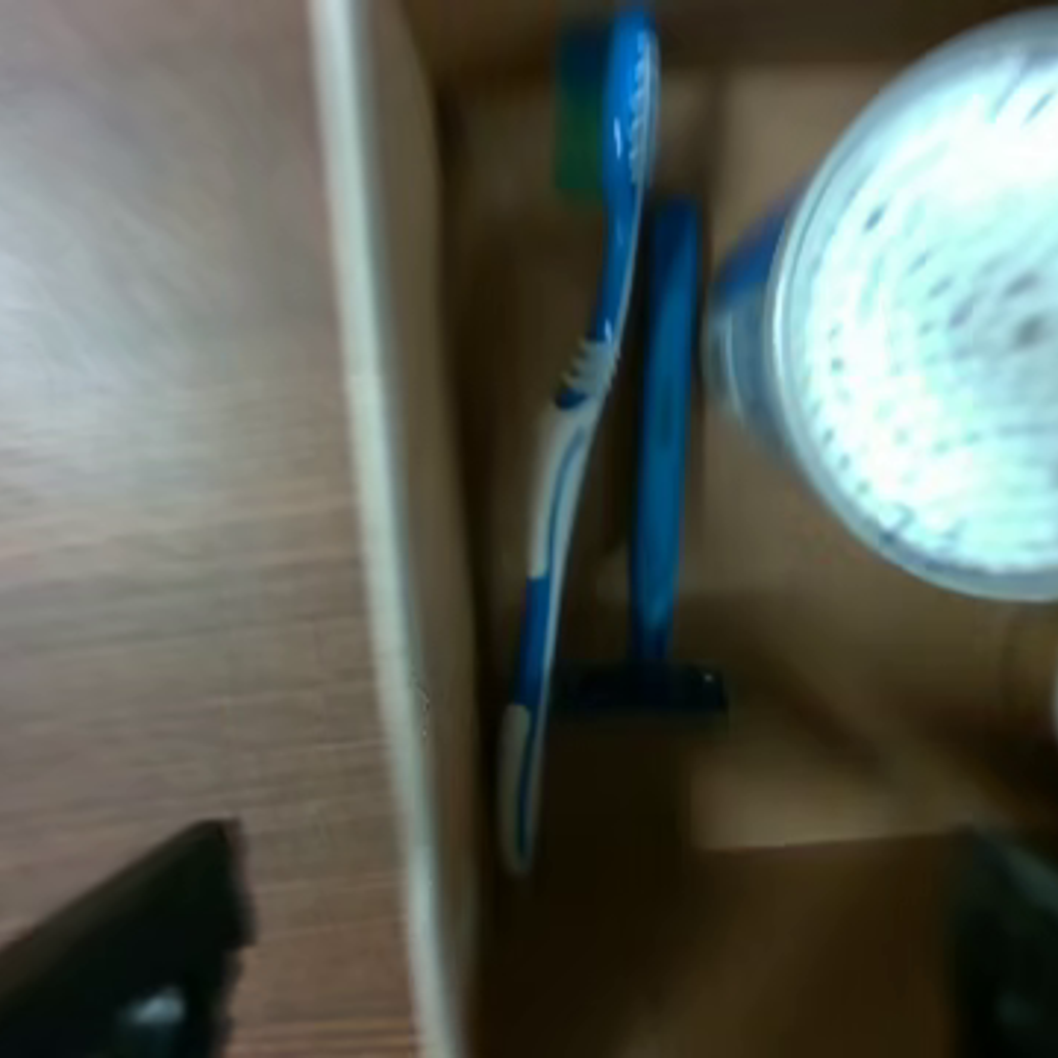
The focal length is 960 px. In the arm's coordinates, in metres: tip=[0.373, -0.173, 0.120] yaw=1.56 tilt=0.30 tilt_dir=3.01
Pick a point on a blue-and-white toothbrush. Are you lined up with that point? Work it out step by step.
Blue-and-white toothbrush: pixel (633, 72)
Going straight down, the gripper lands at: (575, 583)
Offset right in the image ~ 0.012 m
Offset up in the image ~ 0.115 m
Image right, in the arm's axes = (cos(yaw), sin(yaw)) = (cos(1.56), sin(1.56)) = (0.011, 1.000)
Image up, in the arm's axes = (-sin(yaw), cos(yaw)) = (-1.000, 0.011)
Move = offset right * image right + offset up * image up = 0.012 * (0.011, 1.000) + 0.115 * (-1.000, 0.011) = (-0.115, 0.013) m
New position = tip + move = (0.373, -0.173) + (-0.115, 0.013) = (0.258, -0.160) m
Distance to move = sqrt((-0.115)**2 + 0.013**2) = 0.116 m
Lined up (within 0.02 m)? 0.116 >= 0.02, so no
